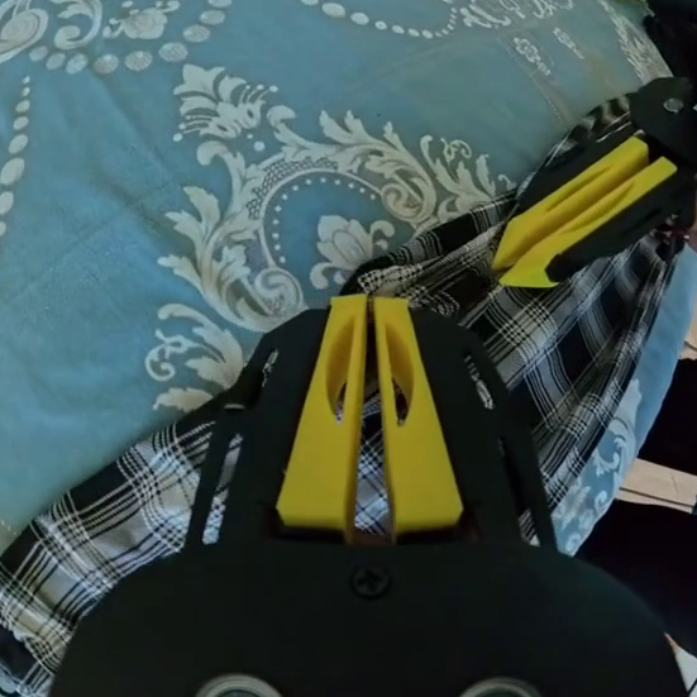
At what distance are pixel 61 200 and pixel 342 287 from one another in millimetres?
161

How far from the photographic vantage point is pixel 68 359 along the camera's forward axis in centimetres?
14.5

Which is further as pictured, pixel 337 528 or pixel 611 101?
pixel 611 101

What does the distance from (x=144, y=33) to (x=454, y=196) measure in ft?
0.764

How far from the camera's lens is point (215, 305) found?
167 millimetres

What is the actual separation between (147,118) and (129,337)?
120 mm

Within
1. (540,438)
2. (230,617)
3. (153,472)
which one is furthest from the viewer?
(540,438)

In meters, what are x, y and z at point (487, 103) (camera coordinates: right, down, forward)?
(0.106, -0.187, 0.220)

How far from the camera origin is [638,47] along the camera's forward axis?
0.325 meters

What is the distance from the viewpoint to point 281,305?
0.581 feet

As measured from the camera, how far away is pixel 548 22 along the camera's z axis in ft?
0.834

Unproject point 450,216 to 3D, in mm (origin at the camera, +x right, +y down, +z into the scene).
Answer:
(64, -81, 206)

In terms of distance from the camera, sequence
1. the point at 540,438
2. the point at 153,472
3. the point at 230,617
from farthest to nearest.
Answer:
1. the point at 540,438
2. the point at 153,472
3. the point at 230,617

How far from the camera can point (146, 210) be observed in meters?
0.156

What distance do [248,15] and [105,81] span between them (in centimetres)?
10.4

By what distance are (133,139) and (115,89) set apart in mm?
42

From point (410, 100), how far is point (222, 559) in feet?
0.843

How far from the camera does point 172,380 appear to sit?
0.161 metres

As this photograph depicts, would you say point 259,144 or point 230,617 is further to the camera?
point 259,144

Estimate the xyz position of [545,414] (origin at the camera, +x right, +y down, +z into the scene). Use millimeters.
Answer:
(134, 47, 221)

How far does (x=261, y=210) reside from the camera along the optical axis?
174mm

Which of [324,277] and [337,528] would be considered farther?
[324,277]

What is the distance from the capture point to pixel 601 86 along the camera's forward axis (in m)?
0.272
